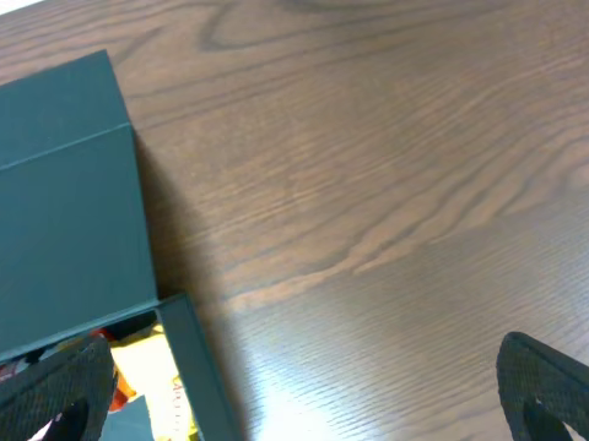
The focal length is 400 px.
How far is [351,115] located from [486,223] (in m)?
0.166

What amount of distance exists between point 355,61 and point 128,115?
22.4 centimetres

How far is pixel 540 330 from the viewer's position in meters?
0.374

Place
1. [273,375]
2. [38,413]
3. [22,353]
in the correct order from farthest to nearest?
[273,375] > [22,353] > [38,413]

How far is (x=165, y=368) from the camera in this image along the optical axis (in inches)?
13.28

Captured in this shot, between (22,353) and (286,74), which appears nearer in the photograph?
(22,353)

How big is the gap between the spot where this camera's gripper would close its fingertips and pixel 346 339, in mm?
292

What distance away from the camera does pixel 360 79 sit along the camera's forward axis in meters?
0.384

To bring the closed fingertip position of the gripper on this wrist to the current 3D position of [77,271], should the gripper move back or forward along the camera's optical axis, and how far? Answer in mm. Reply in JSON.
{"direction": "forward", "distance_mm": 224}

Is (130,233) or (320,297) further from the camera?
(320,297)

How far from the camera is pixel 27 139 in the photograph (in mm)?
377

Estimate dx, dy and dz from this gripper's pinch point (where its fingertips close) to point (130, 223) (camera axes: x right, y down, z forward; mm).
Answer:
(-136, -32, 235)

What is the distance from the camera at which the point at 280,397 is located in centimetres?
36.9

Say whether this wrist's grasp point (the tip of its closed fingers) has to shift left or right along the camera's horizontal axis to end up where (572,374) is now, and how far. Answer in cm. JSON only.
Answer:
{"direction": "right", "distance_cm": 4.9}

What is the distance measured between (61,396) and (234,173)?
310 millimetres

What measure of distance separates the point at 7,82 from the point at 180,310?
27.7 centimetres

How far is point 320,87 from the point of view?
38.3cm

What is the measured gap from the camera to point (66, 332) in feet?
0.964

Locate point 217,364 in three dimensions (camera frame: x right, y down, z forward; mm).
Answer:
(-71, 134, 370)

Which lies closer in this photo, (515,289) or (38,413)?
(38,413)

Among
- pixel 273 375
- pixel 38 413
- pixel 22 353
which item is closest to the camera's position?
pixel 38 413

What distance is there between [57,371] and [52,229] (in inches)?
12.43

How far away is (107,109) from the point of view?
1.244ft

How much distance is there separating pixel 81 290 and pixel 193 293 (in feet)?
0.314

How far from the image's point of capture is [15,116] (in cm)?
37.8

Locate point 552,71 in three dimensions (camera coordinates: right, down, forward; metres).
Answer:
(0.255, -0.147, 0.386)

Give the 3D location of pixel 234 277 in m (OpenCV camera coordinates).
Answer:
(-0.055, 0.053, 0.374)
